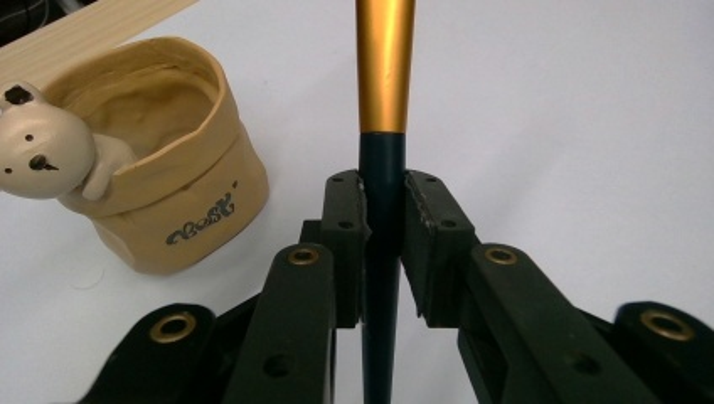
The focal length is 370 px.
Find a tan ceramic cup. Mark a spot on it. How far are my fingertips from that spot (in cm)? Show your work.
Where the fingertips would meet: pixel (389, 208), depth ~ 11.2 cm
Tan ceramic cup: pixel (150, 96), depth ~ 17.1 cm
Ahead = object depth - fingertip depth = 17.1 - 11.2 = 5.9 cm
Right of the fingertips ~ -10.7 cm
Down from the fingertips ~ -5.2 cm
Distance = sqrt(ahead**2 + right**2 + down**2) = sqrt(5.9**2 + (-10.7)**2 + (-5.2)**2) = 13.3 cm
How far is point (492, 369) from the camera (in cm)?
6.6
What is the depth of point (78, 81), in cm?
14.8
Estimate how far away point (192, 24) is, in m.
0.27
